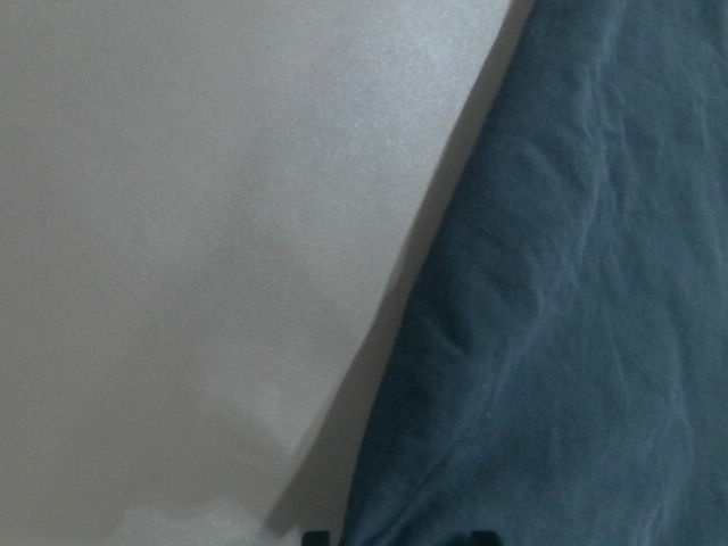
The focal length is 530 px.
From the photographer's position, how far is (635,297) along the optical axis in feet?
0.72

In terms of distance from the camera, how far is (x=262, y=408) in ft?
0.49

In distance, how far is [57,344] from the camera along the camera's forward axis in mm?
124

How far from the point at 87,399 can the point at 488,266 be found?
0.12 meters

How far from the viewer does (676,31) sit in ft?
0.73

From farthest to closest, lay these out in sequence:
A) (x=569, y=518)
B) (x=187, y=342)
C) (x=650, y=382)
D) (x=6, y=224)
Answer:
(x=650, y=382), (x=569, y=518), (x=187, y=342), (x=6, y=224)

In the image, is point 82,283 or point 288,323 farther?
point 288,323

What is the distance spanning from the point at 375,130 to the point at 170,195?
64 mm

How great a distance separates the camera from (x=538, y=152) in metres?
0.18

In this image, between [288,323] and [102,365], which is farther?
[288,323]

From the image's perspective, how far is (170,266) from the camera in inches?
5.32

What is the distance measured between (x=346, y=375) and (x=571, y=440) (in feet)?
0.32

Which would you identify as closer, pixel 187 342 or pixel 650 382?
pixel 187 342

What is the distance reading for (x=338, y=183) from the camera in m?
0.16

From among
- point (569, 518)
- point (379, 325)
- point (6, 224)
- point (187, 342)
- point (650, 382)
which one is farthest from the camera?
point (650, 382)

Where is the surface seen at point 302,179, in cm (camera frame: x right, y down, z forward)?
(-1.8, -2.8, 15.1)

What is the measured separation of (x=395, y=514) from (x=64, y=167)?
0.13m

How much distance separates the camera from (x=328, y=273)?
6.22 inches

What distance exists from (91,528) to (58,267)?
0.213 ft

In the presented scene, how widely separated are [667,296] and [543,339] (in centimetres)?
7.9

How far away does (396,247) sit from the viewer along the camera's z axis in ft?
0.56

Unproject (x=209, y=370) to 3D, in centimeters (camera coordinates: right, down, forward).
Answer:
(-4.2, 2.5, 14.2)

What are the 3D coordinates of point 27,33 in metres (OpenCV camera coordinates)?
(-0.074, -0.054, 0.116)
